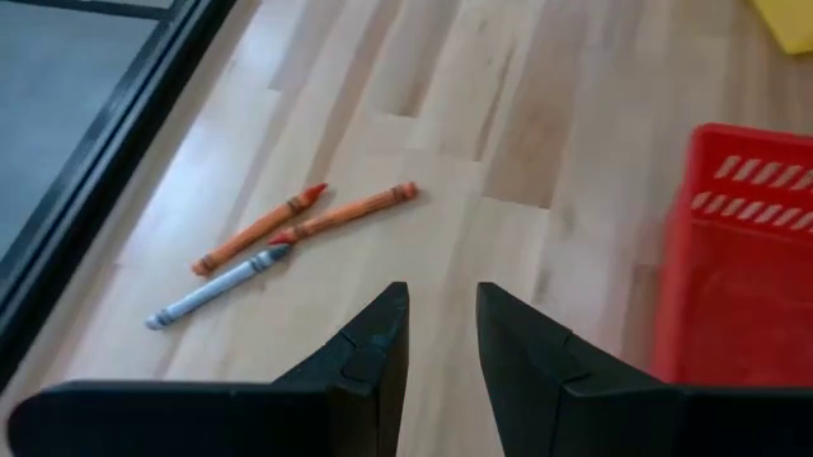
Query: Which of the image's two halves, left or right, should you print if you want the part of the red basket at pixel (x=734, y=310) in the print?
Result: right
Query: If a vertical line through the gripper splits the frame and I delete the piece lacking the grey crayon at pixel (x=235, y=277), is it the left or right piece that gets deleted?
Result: right
